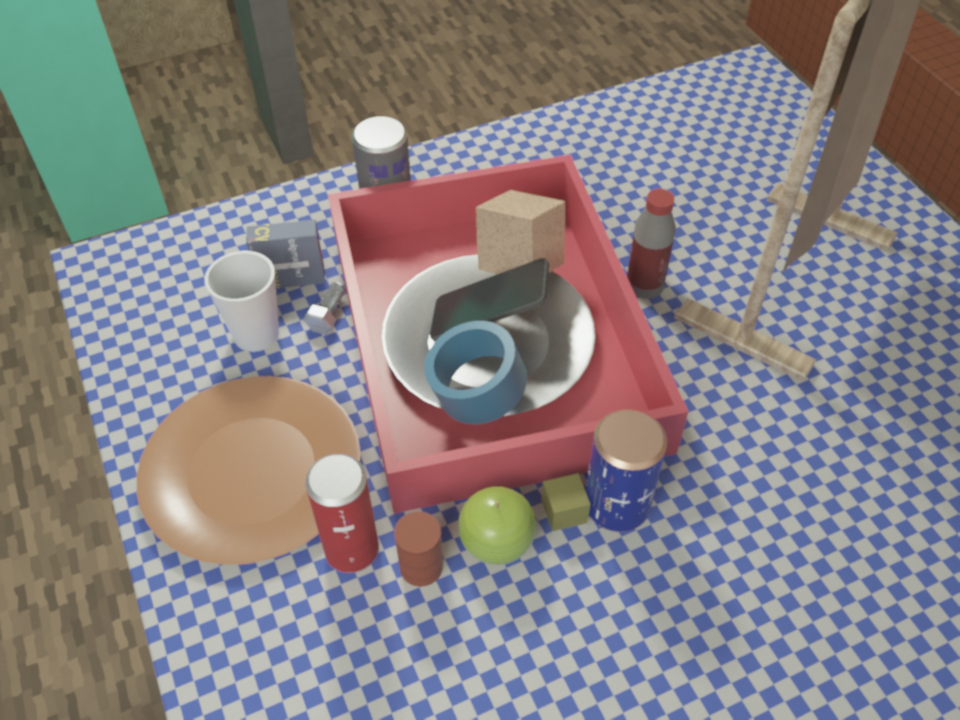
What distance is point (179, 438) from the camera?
102.1 cm

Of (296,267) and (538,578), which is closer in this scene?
(538,578)

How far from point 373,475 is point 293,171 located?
155.6 cm

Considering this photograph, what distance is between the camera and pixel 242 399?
1051 mm

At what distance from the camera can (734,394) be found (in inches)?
41.93

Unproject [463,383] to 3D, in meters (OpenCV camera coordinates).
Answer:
(-0.018, 0.026, 1.068)

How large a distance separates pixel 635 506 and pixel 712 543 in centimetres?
9.6

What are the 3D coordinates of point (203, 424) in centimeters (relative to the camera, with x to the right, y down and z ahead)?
(-29.3, 6.8, 103.4)

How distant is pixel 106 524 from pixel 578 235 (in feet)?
3.618

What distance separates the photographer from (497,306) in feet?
3.480

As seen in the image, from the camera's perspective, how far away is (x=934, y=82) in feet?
7.268

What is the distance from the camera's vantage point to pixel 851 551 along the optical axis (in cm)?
94.6

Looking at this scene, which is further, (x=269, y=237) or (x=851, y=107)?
(x=269, y=237)

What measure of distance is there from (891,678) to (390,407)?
0.549 metres

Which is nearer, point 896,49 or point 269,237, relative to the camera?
point 896,49

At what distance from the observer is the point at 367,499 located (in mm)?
863

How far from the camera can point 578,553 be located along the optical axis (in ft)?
3.107

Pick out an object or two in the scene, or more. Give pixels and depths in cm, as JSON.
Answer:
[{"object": "can", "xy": [381, 152], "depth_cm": 114.0}, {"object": "bottle", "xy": [652, 245], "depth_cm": 108.5}]
